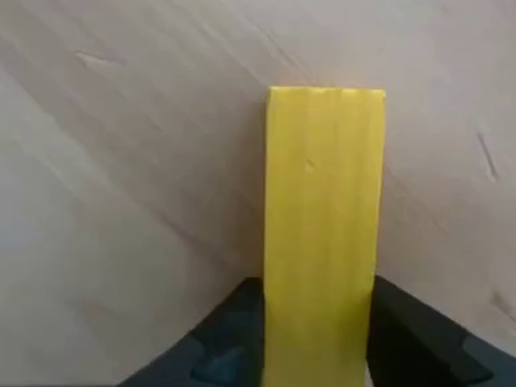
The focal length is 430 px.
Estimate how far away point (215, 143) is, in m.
0.091
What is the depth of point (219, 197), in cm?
9.4
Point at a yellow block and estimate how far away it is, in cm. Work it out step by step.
Position in the image: (325, 121)
Endpoints: (266, 245), (374, 248)
Size in the image = √((374 - 266)² + (248 - 245)²) = 108 px
Actual size ≈ 2.2 cm
Depth = focal length × actual size / size in the image = 430 × 2.2 / 108 = 8.8 cm
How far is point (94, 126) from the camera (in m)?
0.089
